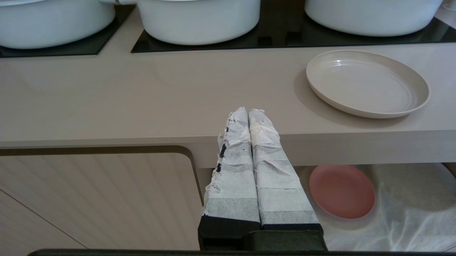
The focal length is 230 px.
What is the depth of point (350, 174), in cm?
76.1
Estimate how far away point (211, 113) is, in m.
0.38
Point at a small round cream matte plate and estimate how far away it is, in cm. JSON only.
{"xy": [368, 84], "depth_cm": 41.9}
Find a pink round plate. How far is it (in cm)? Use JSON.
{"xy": [342, 191], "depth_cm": 73.2}
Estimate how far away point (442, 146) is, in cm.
36.7
